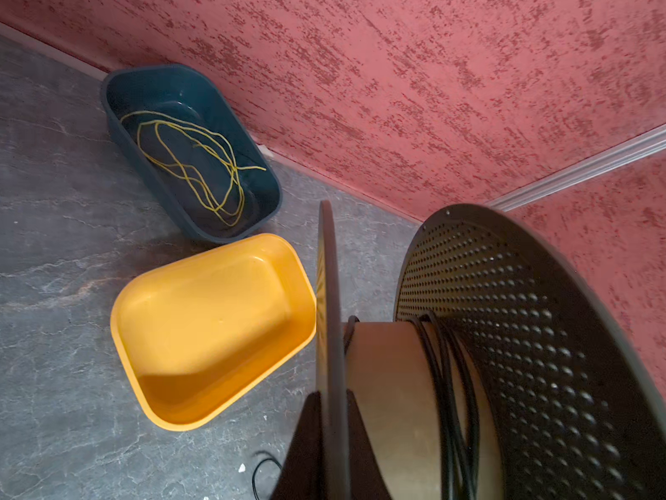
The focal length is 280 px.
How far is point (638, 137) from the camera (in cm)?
59.8
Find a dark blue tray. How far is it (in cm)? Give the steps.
Position in the image: (170, 88)
Endpoints: (143, 180), (234, 114)
Span in pixels = √((234 - 143)² + (180 - 114)²) = 112 px
Actual span ≈ 16.9 cm
Distance from the camera = focal length · actual span / span in pixels = 280 · 16.9 / 112 = 42.2 cm
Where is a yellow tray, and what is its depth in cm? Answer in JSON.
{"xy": [212, 318], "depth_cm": 39.7}
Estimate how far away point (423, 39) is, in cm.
39.1
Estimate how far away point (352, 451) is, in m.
0.067
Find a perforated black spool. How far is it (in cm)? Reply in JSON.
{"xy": [588, 437], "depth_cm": 7.1}
